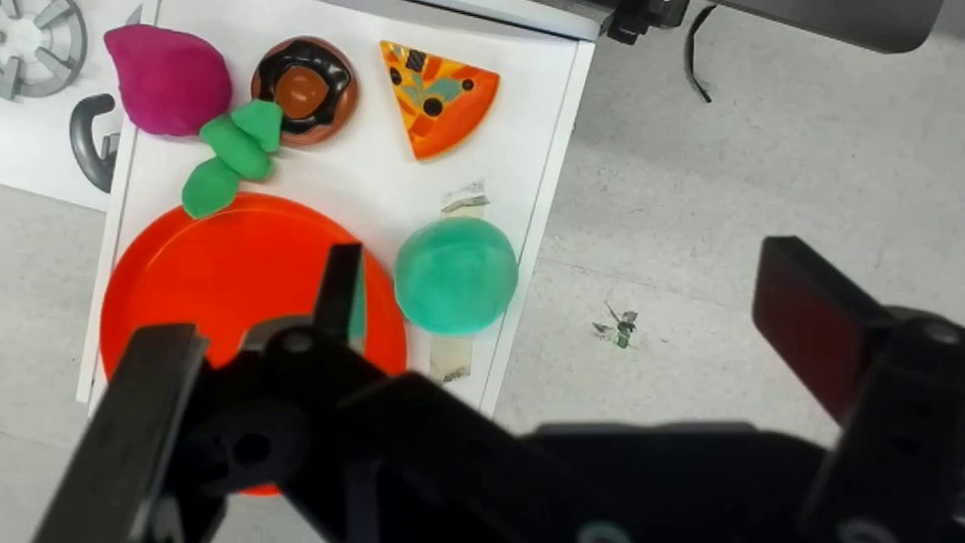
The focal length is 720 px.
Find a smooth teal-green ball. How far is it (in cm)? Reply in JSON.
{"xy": [456, 274], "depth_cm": 36.9}
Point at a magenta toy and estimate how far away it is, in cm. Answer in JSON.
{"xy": [168, 80], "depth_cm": 38.1}
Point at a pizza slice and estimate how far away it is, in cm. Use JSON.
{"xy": [442, 97], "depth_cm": 39.7}
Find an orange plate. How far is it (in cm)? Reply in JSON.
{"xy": [253, 257], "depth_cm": 43.4}
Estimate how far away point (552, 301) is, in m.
1.285
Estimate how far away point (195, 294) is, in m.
0.440
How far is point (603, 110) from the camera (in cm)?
121.3
